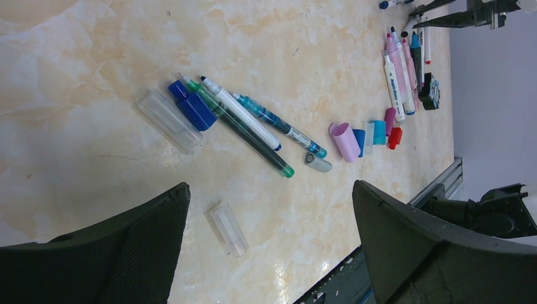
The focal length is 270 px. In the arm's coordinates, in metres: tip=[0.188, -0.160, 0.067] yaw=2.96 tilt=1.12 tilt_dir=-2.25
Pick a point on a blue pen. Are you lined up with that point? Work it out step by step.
Blue pen: pixel (256, 109)
Where the gripper would land if lowered straight down: (214, 182)
Error right in the image ≈ 0.030 m
Error up in the image ≈ 0.054 m
Image right, in the arm's axes = (cos(yaw), sin(yaw)) = (cos(2.96), sin(2.96)) = (-0.984, 0.181)
Image up, in the arm's axes = (-sin(yaw), cos(yaw)) = (-0.181, -0.984)
Move = error right · image right + error up · image up = 0.030 · (-0.984, 0.181) + 0.054 · (-0.181, -0.984) = (-0.039, -0.048) m
Target = tip + move = (0.188, -0.160) + (-0.039, -0.048) = (0.149, -0.208) m
Length of the move = √((-0.039)² + (-0.048)²) = 0.062 m
Lined up (within 0.02 m)? 0.062 ≥ 0.02, so no
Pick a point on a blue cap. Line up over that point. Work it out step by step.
Blue cap: pixel (190, 104)
Where the gripper would land if lowered straight down: (214, 182)
Error right in the image ≈ -0.026 m
Error up in the image ≈ 0.048 m
Image right, in the arm's axes = (cos(yaw), sin(yaw)) = (cos(2.96), sin(2.96)) = (-0.984, 0.181)
Image up, in the arm's axes = (-sin(yaw), cos(yaw)) = (-0.181, -0.984)
Move = error right · image right + error up · image up = -0.026 · (-0.984, 0.181) + 0.048 · (-0.181, -0.984) = (0.017, -0.052) m
Target = tip + move = (0.188, -0.160) + (0.017, -0.052) = (0.205, -0.212) m
Length of the move = √(0.017² + (-0.052)²) = 0.055 m
Lined up to begin with (within 0.02 m)? 0.055 ≥ 0.02, so no
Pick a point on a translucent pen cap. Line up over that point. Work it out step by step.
Translucent pen cap: pixel (172, 123)
Where the gripper would land if lowered straight down: (214, 182)
Error right in the image ≈ -0.035 m
Error up in the image ≈ 0.036 m
Image right, in the arm's axes = (cos(yaw), sin(yaw)) = (cos(2.96), sin(2.96)) = (-0.984, 0.181)
Image up, in the arm's axes = (-sin(yaw), cos(yaw)) = (-0.181, -0.984)
Move = error right · image right + error up · image up = -0.035 · (-0.984, 0.181) + 0.036 · (-0.181, -0.984) = (0.028, -0.042) m
Target = tip + move = (0.188, -0.160) + (0.028, -0.042) = (0.216, -0.202) m
Length of the move = √(0.028² + (-0.042)²) = 0.050 m
Lined up to begin with (within 0.02 m)? 0.050 ≥ 0.02, so no
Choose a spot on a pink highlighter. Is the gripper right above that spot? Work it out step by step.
Pink highlighter: pixel (392, 50)
Where the gripper would land if lowered straight down: (214, 182)
Error right in the image ≈ 0.276 m
Error up in the image ≈ 0.171 m
Image right, in the arm's axes = (cos(yaw), sin(yaw)) = (cos(2.96), sin(2.96)) = (-0.984, 0.181)
Image up, in the arm's axes = (-sin(yaw), cos(yaw)) = (-0.181, -0.984)
Move = error right · image right + error up · image up = 0.276 · (-0.984, 0.181) + 0.171 · (-0.181, -0.984) = (-0.303, -0.118) m
Target = tip + move = (0.188, -0.160) + (-0.303, -0.118) = (-0.115, -0.278) m
Length of the move = √((-0.303)² + (-0.118)²) = 0.325 m
Lined up (within 0.02 m)? 0.325 ≥ 0.02, so no
